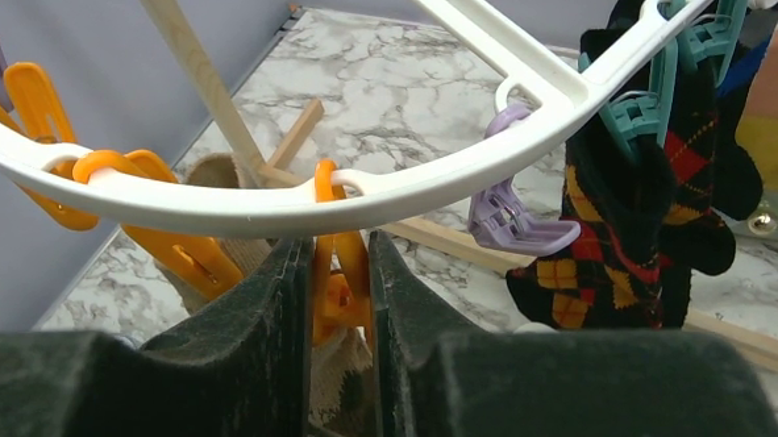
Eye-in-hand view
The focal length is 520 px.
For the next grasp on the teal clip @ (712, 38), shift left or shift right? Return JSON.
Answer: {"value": "right"}
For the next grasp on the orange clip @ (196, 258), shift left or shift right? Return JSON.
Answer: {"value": "left"}
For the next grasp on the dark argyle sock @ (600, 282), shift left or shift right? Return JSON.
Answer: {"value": "right"}
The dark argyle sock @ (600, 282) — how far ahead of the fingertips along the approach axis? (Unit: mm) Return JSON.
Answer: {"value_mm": 76}
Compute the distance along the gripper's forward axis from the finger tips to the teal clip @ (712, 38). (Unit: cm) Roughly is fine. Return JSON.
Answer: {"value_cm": 10}
